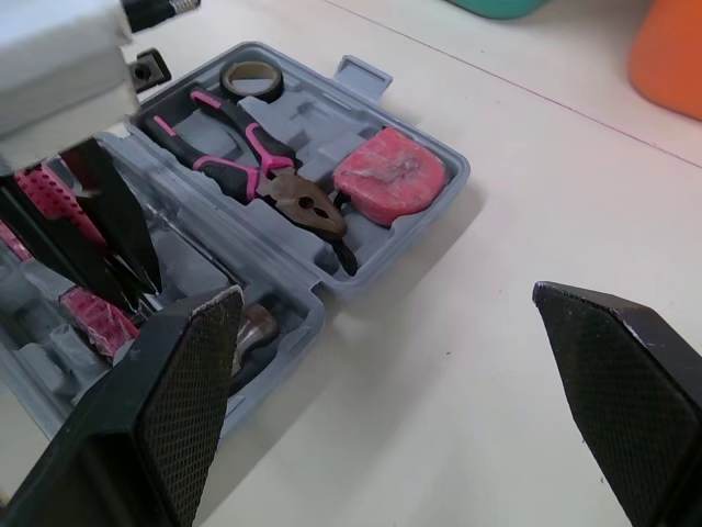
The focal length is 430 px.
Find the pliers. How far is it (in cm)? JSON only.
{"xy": [276, 183], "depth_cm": 24.9}
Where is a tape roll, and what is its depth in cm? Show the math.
Position in the image: (257, 79)
Edge pixels: (221, 81), (282, 81)
Size in pixels = 282 - 221 = 61 px
Actual size: about 4.3 cm
Depth = focal length * actual size / size in pixels = 430 * 4.3 / 61 = 30.3 cm
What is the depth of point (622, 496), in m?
0.071
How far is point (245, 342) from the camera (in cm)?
19.4
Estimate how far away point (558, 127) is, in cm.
29.6
